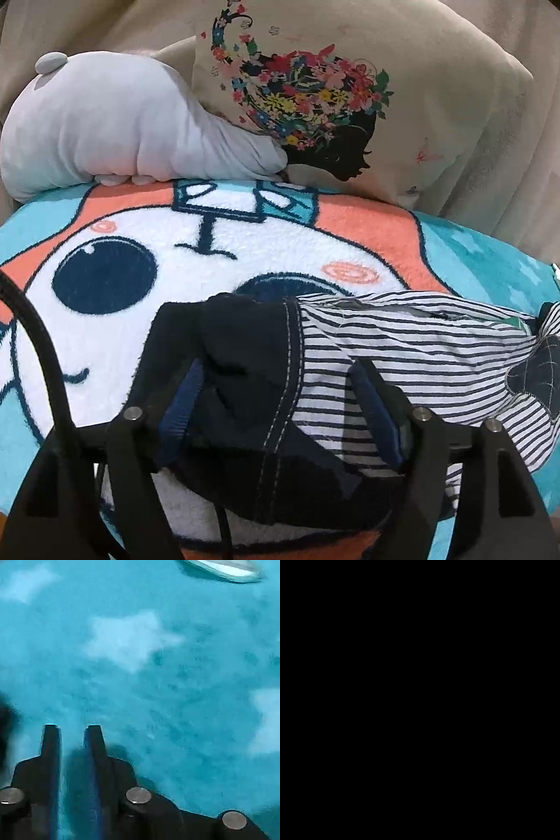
Operator: I'm trying to figure out if the surface at (150, 761) or the surface at (99, 664) is closer to the camera. Which?
Robot: the surface at (150, 761)
Operator: I'm trying to figure out if the surface at (260, 589) or the surface at (15, 749) is closer to the camera. Which?
Robot: the surface at (15, 749)
Operator: Measure the straight-line distance from the surface at (150, 761) to the teal star blanket seen at (176, 669). Report lengths in inches.
Robot: 2.0 in
Operator: What's the distance between the surface at (124, 754) and the surface at (260, 589) in inches?
Robot: 5.2 in
Operator: What's the depth to the surface at (67, 696) in inches?
Robot: 6.5 in
